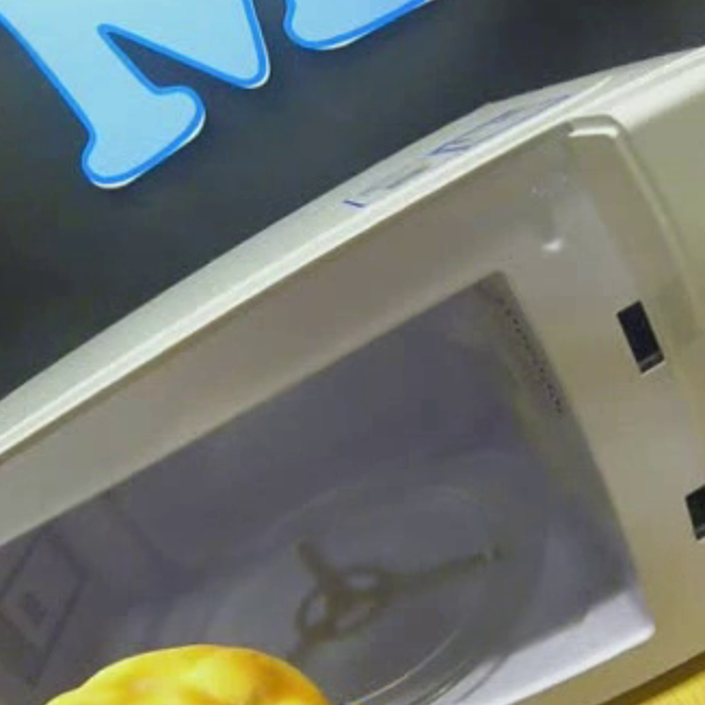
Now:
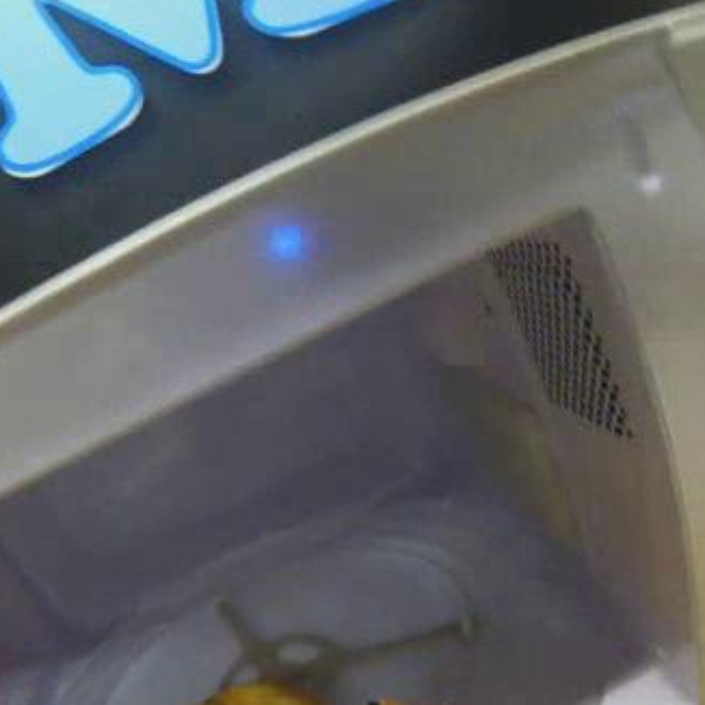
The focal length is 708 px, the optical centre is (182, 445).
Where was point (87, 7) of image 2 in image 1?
[145, 33]
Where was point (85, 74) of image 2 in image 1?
[153, 94]
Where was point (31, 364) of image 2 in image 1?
[155, 398]
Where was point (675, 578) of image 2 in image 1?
[615, 526]
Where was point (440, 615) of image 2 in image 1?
[470, 549]
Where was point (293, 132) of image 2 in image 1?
[342, 136]
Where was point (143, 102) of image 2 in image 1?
[207, 117]
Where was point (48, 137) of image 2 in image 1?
[127, 152]
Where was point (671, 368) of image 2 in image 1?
[577, 374]
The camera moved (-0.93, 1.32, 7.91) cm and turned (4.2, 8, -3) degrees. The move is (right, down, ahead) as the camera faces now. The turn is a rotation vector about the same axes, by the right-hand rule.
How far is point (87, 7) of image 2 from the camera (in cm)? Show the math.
Same point in image 1: (145, 33)
Lens distortion: too large to triangulate
Depth ≈ 38.9 cm
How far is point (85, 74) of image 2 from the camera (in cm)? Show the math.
Same point in image 1: (153, 94)
Lens distortion: too large to triangulate
Depth ≈ 40.9 cm
